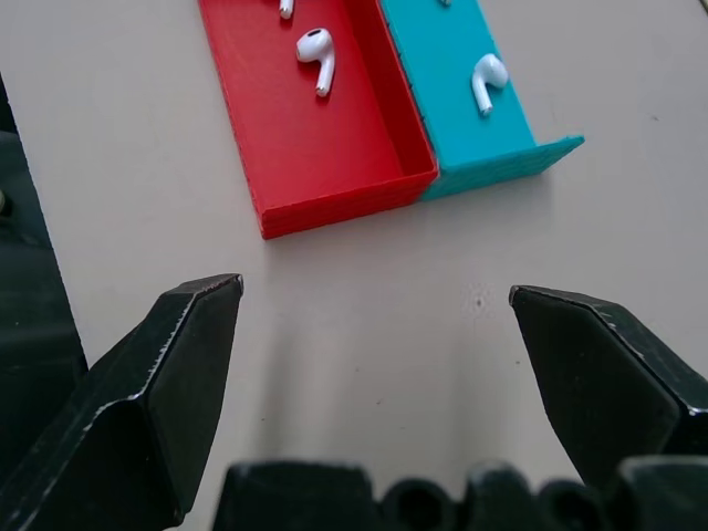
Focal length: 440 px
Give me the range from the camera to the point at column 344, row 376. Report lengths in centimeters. 17.3 cm.
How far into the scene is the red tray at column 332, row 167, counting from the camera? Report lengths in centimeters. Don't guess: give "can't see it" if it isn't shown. 19.7 cm.
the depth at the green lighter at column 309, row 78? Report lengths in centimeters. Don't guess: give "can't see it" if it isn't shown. can't see it
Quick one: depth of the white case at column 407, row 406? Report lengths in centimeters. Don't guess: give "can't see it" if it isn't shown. can't see it
